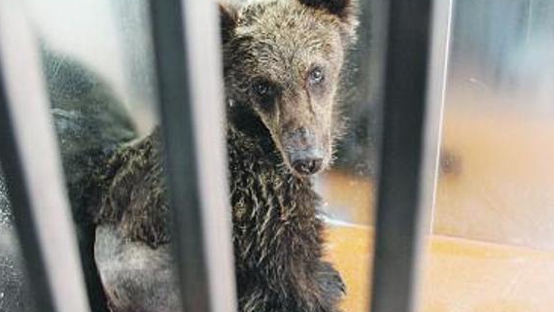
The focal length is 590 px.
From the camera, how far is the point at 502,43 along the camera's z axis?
1.21m

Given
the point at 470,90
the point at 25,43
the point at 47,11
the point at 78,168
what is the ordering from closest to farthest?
the point at 25,43, the point at 47,11, the point at 78,168, the point at 470,90

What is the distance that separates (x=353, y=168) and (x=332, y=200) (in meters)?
0.11

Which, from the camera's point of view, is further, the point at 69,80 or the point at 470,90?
the point at 470,90

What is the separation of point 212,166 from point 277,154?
2.67ft

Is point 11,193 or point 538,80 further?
point 538,80

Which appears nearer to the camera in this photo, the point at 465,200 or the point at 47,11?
the point at 47,11

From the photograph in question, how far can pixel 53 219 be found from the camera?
0.26 metres

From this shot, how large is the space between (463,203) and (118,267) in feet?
2.61

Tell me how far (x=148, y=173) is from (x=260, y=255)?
24cm

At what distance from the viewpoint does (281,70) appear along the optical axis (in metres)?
1.03

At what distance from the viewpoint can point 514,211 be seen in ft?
4.41

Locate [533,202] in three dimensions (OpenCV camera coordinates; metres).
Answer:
(0.58, 0.11, 1.32)

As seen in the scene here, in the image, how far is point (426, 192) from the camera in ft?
0.69

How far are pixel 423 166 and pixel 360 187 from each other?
1.28 m

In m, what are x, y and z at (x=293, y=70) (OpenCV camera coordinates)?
(0.03, -0.15, 1.03)

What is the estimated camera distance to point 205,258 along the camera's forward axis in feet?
0.81

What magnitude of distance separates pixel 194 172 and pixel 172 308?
2.87 feet

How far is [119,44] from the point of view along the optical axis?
3.43 ft

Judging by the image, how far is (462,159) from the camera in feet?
4.37

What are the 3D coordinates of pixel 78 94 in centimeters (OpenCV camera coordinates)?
(-34, -10, 102)

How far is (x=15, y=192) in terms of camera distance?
253 mm

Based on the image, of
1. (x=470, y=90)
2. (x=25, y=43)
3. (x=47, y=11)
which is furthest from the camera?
(x=470, y=90)
